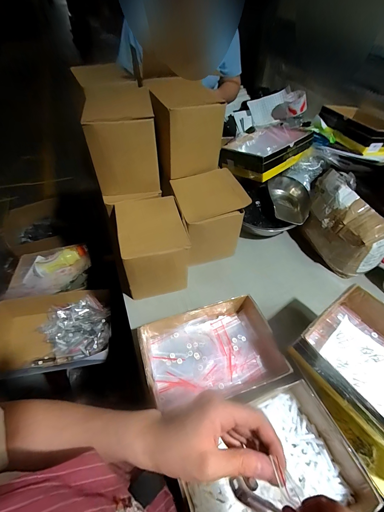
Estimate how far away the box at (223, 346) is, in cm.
48.9
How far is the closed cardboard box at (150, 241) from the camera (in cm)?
60.2
